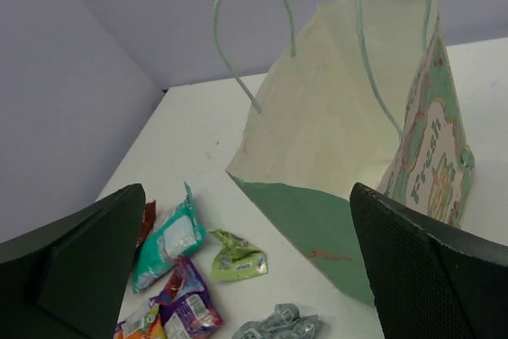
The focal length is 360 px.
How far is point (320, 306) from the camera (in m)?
0.43
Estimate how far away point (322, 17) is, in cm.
35.0
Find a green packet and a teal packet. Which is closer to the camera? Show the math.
Green packet: at (240, 261), depth: about 53.0 cm
Teal packet: at (176, 234), depth: about 59.1 cm
Comparison: 53.0 < 59.1
Closer to the camera: green packet
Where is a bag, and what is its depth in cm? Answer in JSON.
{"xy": [320, 134], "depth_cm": 39.4}
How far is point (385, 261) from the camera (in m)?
0.11
